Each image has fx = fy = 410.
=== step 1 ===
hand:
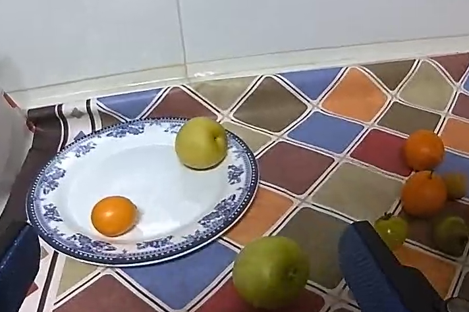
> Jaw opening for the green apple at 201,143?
approximately 0.051 m
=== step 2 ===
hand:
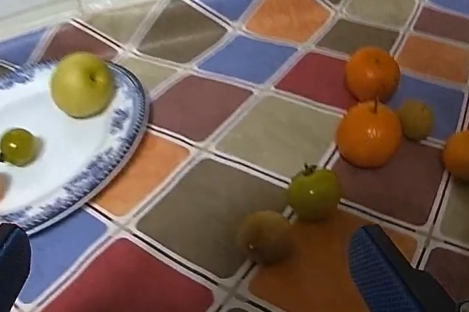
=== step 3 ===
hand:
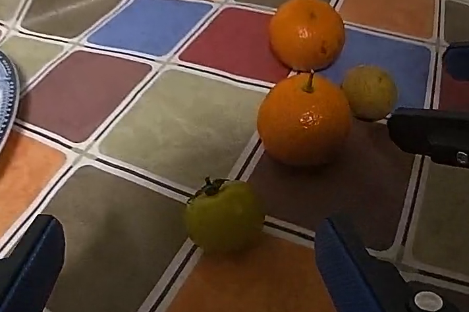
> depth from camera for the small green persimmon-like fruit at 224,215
approximately 0.139 m
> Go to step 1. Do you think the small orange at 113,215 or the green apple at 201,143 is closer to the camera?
the small orange
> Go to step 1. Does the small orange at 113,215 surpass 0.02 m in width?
yes
